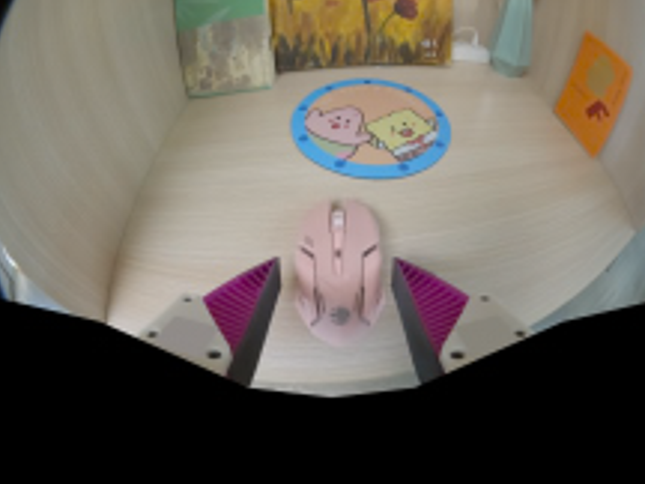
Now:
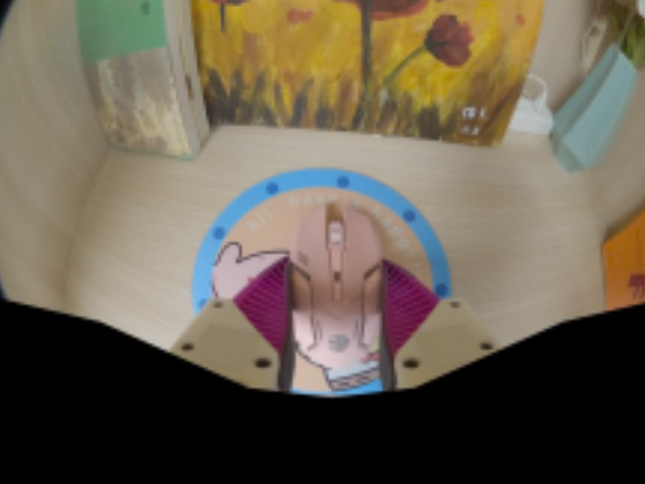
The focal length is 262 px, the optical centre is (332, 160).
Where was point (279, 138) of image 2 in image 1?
[323, 73]
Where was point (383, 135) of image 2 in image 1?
[382, 65]
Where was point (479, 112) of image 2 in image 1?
[432, 42]
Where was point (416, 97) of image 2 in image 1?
[396, 38]
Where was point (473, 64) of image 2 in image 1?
[420, 17]
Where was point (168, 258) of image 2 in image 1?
[268, 127]
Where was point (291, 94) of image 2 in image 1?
[329, 44]
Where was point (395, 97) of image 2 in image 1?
[385, 40]
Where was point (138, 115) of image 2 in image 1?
[231, 60]
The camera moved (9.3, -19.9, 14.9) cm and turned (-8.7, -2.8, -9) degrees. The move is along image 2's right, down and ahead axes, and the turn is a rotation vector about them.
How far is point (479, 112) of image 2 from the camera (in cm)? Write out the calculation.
In image 1: (432, 42)
Lens distortion: too large to triangulate
Estimated depth ≈ 23.6 cm
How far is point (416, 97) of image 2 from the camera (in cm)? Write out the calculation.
In image 1: (396, 38)
Lens distortion: too large to triangulate
Estimated depth ≈ 23.5 cm
